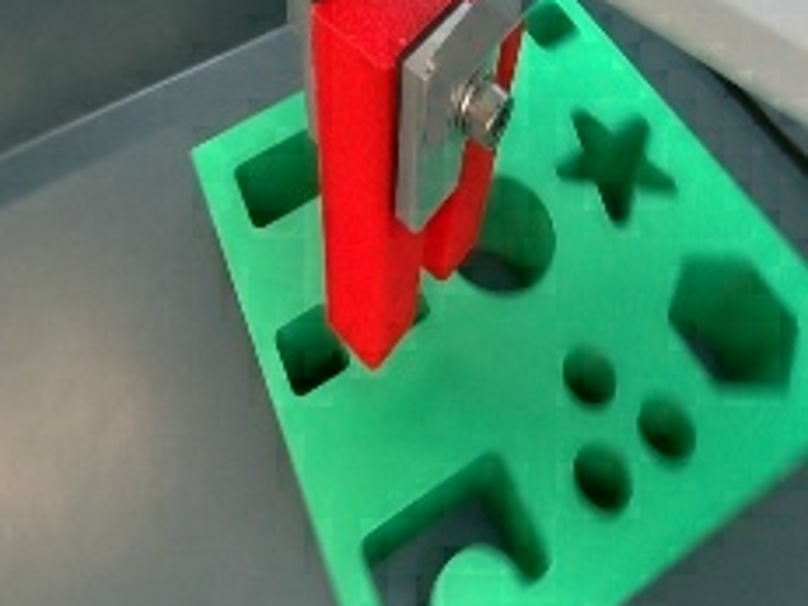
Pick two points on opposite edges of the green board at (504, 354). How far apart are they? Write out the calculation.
Physical size ≈ 23.1 cm
Opposite edges: (287, 446), (780, 239)
Apparent size = √((780 − 287)² + (446 − 239)²) = 535 px
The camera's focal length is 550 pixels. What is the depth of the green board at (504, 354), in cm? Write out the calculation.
Depth = focal length × physical size ÷ apparent size = 550 × 23.1 ÷ 535 = 23.7 cm
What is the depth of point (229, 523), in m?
0.257
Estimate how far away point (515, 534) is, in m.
0.224
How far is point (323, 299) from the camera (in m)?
0.247
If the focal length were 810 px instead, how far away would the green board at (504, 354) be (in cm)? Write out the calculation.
Depth = focal length × physical size ÷ apparent size = 810 × 23.1 ÷ 535 = 35.0 cm
